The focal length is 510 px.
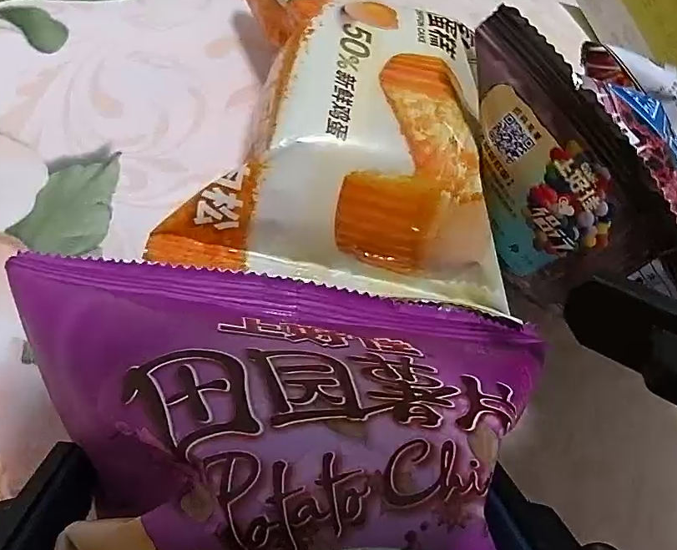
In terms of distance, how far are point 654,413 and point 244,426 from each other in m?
0.23

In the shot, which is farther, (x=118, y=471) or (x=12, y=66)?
(x=12, y=66)

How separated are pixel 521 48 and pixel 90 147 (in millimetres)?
134

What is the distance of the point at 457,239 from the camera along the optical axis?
13.7cm

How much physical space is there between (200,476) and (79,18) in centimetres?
18.2

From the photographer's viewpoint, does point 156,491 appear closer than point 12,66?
Yes

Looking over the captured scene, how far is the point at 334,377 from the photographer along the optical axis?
0.08 meters

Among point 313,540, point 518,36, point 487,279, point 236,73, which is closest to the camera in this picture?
point 313,540

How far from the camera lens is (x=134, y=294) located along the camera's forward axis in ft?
0.27

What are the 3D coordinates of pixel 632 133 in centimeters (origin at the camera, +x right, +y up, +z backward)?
(7.5, 3.7, -11.1)

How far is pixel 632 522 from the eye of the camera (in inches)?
7.71

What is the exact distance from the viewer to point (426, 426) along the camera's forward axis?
80mm

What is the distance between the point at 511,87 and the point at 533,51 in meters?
0.01

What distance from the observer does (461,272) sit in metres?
0.14

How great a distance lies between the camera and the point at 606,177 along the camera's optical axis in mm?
112

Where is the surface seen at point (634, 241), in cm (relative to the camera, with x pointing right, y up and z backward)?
(7.4, 1.0, -11.3)

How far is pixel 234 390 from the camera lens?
7.7cm

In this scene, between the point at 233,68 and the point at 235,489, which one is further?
the point at 233,68

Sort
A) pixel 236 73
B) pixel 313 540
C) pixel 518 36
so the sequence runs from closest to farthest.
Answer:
pixel 313 540, pixel 518 36, pixel 236 73

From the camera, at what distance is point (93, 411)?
79mm

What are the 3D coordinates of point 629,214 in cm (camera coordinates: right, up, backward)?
(7.2, 1.6, -11.1)

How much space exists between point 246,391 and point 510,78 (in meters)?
0.10

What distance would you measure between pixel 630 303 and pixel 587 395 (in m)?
0.11
